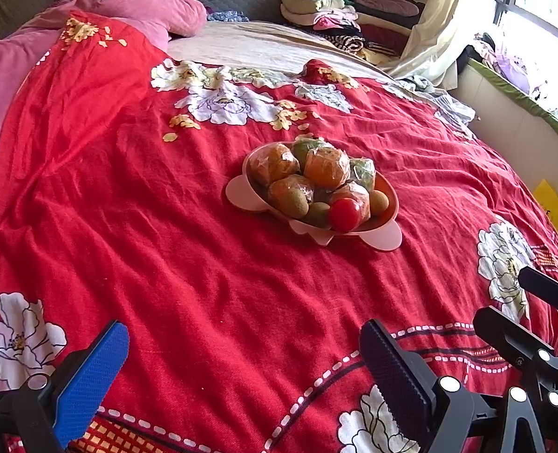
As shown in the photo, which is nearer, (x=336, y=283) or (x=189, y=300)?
(x=189, y=300)

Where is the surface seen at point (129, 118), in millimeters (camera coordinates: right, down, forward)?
(-192, -148, 323)

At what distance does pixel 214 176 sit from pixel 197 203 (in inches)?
1.44

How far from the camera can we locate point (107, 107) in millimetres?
311

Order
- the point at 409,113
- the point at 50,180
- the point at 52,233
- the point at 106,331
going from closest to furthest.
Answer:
the point at 106,331
the point at 52,233
the point at 50,180
the point at 409,113

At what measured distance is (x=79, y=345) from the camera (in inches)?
4.94

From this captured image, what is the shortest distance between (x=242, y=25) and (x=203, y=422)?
1.636 m

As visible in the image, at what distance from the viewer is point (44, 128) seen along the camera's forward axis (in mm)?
220

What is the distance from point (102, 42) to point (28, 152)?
0.217 meters

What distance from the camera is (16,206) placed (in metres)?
0.196

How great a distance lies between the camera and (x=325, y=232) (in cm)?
22.7

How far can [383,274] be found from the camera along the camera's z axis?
22.3 cm

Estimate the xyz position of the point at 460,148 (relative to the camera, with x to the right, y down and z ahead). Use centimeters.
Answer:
(33.3, -14.5, 43.3)

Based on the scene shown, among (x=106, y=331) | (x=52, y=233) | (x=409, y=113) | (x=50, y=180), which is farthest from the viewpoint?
(x=409, y=113)

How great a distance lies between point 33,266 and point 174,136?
0.204 metres

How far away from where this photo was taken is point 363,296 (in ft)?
0.695

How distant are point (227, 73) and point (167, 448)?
0.567 m

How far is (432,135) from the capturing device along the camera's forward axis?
447 millimetres

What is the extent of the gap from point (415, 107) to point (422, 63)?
117.7 centimetres

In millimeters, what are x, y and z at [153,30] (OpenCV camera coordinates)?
(-278, -475, 518)

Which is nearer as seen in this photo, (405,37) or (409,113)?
(409,113)

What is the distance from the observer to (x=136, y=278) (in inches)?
6.74

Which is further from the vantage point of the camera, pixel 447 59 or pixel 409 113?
pixel 447 59
